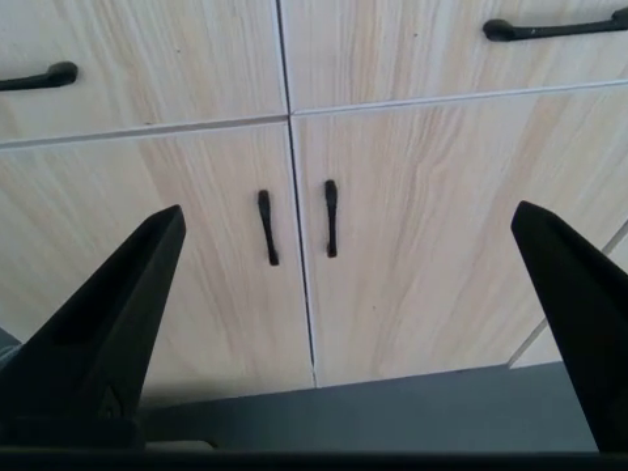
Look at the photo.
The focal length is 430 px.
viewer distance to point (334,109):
0.36 m
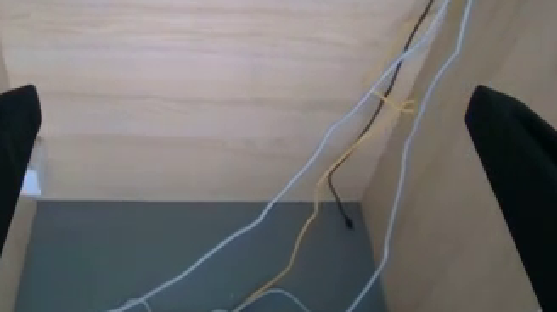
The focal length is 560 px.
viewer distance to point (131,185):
1.18 m
